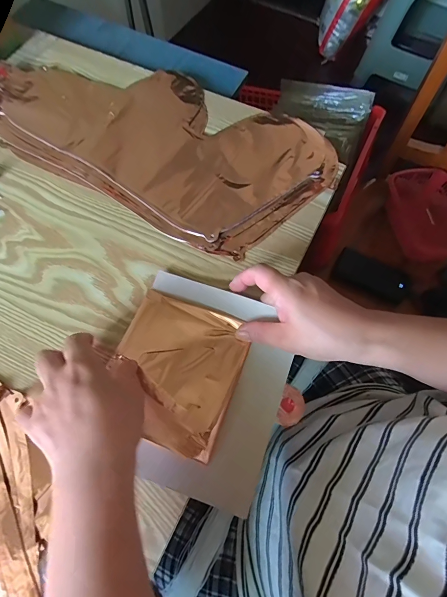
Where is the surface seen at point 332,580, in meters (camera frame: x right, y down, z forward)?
(0.080, 0.206, 0.232)

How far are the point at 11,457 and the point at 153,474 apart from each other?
138 mm

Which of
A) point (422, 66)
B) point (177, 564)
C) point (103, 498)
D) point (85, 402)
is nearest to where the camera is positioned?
point (103, 498)

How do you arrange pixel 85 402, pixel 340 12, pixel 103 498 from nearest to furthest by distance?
pixel 103 498, pixel 85 402, pixel 340 12

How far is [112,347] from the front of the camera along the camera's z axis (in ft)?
1.117

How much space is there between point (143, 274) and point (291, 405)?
0.211 metres

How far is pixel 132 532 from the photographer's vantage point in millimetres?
209

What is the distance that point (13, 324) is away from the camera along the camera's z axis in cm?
35.3

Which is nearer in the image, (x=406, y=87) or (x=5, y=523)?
(x=5, y=523)

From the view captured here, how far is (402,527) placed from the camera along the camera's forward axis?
0.213 meters

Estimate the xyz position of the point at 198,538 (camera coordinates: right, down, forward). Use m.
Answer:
(-0.033, 0.312, 0.413)

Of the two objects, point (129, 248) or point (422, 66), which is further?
point (422, 66)

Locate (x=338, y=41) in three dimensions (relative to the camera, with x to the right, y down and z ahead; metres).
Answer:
(0.560, -1.243, 1.715)

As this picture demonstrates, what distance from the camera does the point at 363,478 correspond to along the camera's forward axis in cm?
27.6

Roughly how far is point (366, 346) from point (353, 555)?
6.08 inches

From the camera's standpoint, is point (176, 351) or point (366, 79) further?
point (366, 79)

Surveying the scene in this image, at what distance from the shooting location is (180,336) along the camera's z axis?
0.338 m

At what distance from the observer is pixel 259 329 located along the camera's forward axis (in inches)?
12.49

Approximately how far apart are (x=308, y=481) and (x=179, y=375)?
0.163 m

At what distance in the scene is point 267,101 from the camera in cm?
86.0

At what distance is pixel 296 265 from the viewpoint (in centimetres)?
37.4

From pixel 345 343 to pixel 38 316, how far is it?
31.1 centimetres

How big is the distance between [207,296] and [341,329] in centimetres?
13.7
